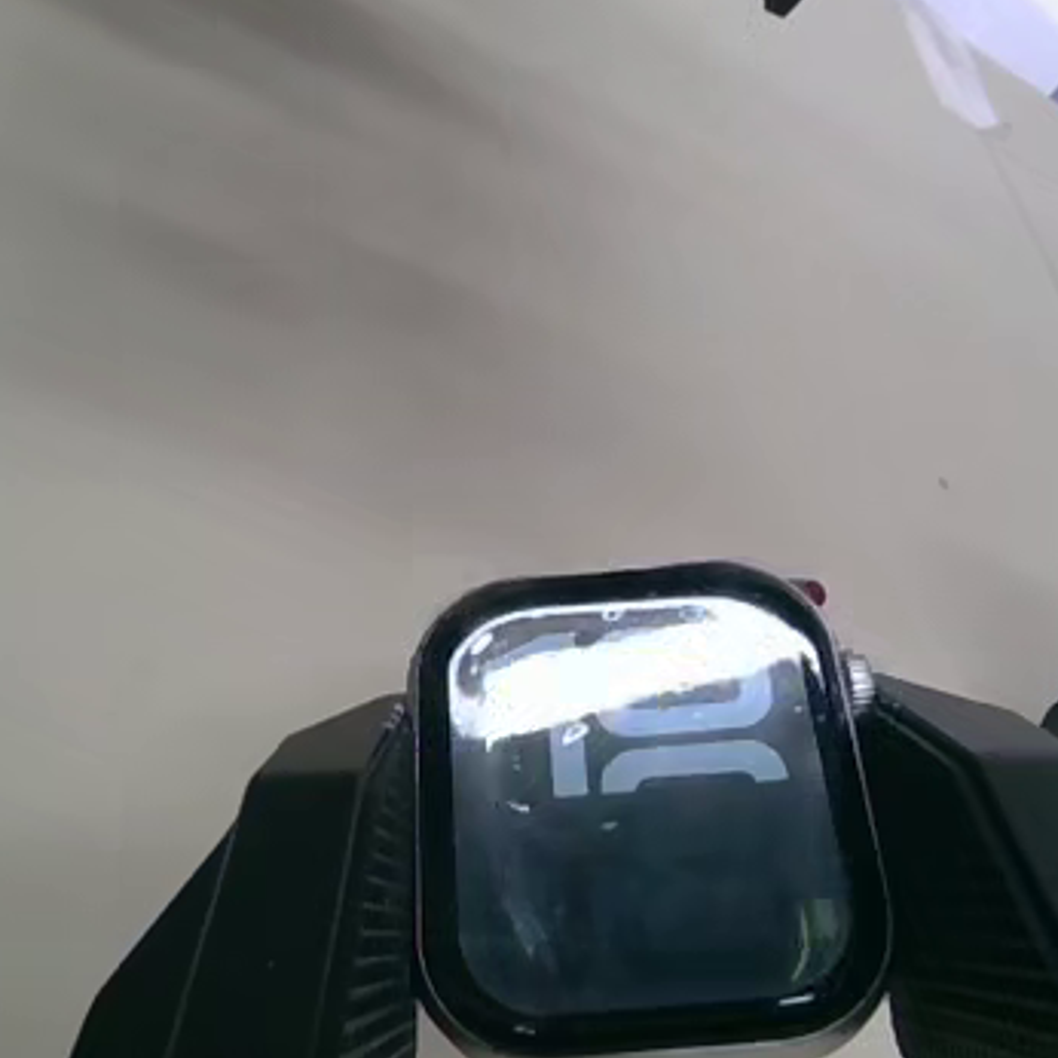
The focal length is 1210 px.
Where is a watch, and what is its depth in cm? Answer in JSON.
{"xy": [649, 879], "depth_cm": 8.5}
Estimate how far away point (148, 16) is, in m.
0.254
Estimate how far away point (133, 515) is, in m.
0.175
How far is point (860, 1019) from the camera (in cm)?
8.1
